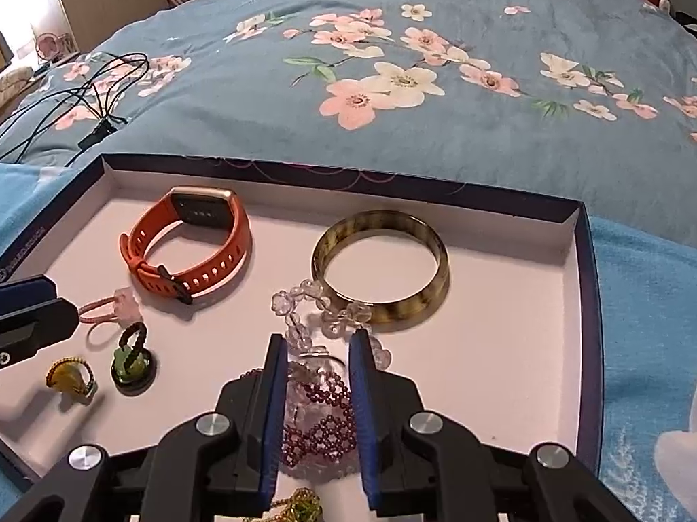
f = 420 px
Direction check: does moving the jewelry tray seen at x=507, y=357 to the orange watch mean going left or right in the image?
Answer:
Left.
To be placed on the jewelry tray seen at x=507, y=357, does the orange watch have to go down or up in the frame?
Answer:
Down.
With fingers that open to 5.6 in, is the orange watch too wide for the gripper to close around it? Return a boolean.
Answer:
False
